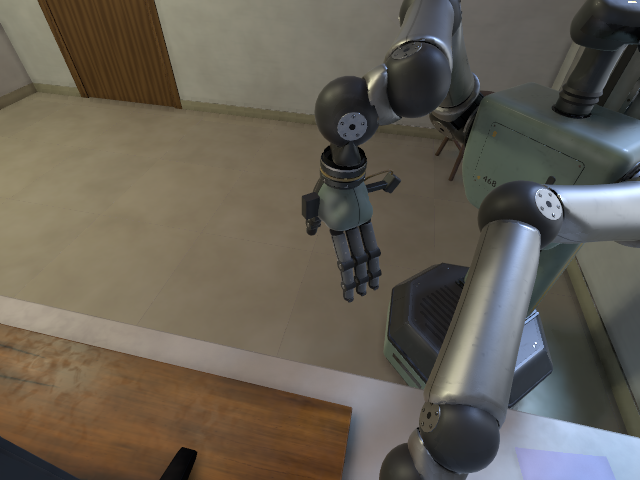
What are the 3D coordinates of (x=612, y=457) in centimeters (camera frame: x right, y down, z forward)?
(52.6, 39.1, 63.2)

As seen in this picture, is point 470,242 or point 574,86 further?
point 470,242

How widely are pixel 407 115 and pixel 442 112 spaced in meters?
0.48

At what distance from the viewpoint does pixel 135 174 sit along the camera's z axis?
222.2cm

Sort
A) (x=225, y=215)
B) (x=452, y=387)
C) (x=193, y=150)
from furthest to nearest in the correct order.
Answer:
(x=193, y=150) → (x=225, y=215) → (x=452, y=387)

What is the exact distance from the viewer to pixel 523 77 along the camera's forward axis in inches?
87.56

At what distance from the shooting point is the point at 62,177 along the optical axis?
7.173ft

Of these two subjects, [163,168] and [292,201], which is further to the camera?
[163,168]

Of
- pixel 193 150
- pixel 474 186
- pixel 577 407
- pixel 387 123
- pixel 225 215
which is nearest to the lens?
pixel 387 123

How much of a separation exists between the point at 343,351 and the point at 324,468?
2.557 feet

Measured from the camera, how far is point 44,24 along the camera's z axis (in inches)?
106.14

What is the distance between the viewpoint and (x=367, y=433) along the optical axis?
654 millimetres

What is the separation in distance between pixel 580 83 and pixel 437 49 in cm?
44.7

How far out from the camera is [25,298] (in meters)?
1.53

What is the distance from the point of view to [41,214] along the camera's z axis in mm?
1930

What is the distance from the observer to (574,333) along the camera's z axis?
1442 mm

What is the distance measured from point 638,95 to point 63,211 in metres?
2.41

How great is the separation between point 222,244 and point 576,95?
4.994 feet

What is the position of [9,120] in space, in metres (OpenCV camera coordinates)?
(-2.411, -0.928, 2.728)

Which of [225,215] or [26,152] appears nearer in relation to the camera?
[225,215]

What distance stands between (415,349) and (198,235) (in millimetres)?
1226

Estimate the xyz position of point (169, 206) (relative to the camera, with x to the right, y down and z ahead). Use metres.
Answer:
(-0.856, -0.190, 1.997)

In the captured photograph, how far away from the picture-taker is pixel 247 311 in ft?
4.91
